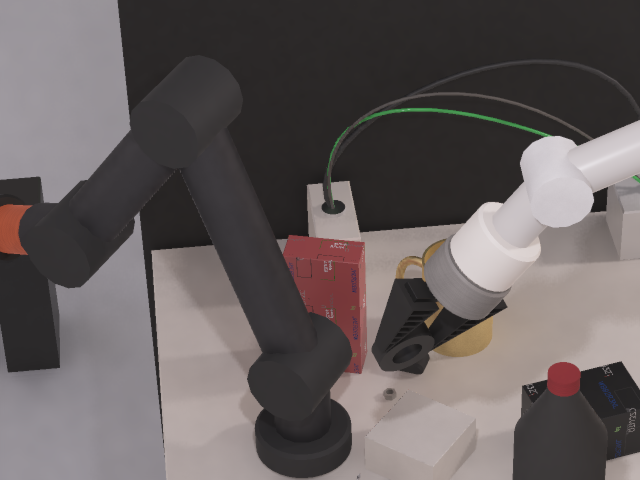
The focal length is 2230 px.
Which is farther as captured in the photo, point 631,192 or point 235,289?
point 631,192

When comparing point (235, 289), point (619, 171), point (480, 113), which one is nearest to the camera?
point (619, 171)

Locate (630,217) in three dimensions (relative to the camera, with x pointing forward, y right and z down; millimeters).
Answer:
(2618, 365, -26)

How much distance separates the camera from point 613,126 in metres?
2.663

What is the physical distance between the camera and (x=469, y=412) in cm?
246.2

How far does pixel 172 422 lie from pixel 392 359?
39.2cm

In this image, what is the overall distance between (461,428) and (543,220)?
0.423 meters

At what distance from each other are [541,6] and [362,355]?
449 mm

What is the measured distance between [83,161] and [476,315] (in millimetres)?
2368

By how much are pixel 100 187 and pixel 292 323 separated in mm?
243

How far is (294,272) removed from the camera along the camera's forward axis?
2.440m

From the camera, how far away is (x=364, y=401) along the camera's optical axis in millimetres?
2482

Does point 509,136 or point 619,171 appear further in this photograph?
point 509,136

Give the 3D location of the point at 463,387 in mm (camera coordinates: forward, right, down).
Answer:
(2494, 161, 165)

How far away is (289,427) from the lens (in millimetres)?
2373

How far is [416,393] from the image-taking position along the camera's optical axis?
2418 mm

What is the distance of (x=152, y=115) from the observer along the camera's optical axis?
2.179 meters

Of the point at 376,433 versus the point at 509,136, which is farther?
the point at 509,136

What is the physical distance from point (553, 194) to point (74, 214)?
546mm

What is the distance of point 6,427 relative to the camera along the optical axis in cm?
378.6

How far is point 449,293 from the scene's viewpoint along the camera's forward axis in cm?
207.8

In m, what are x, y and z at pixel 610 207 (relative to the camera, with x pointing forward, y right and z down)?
(2.684, 0.350, -0.039)

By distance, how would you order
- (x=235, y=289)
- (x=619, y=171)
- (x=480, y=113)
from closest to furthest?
(x=619, y=171) → (x=235, y=289) → (x=480, y=113)
